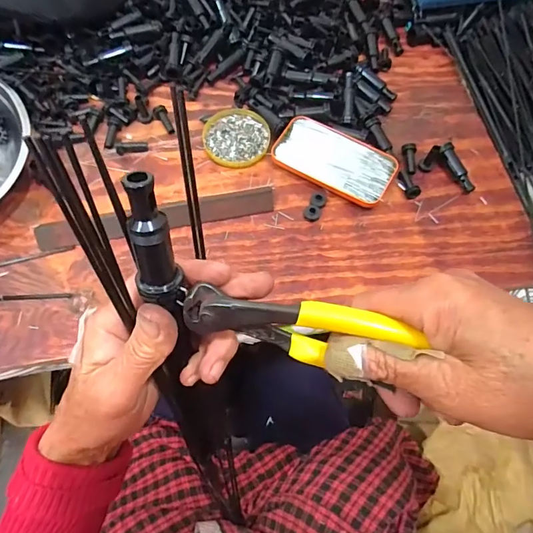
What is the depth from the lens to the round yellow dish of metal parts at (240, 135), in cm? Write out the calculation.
Edge pixels: (202, 138), (271, 138)
True size parallel to the image plane: about 8.8 cm
Size in pixels = 271 - 202 = 69 px
Focal length: about 410 px
Distance = focal length * true size / size in pixels = 410 * 8.8 / 69 = 52.3 cm
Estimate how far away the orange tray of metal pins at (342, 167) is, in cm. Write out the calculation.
Edge pixels: (280, 135), (388, 186)
True size parallel to the image plane: about 14.7 cm
Size in pixels = sqrt((388 - 280)^2 + (186 - 135)^2) = 119 px
Distance = focal length * true size / size in pixels = 410 * 14.7 / 119 = 50.6 cm
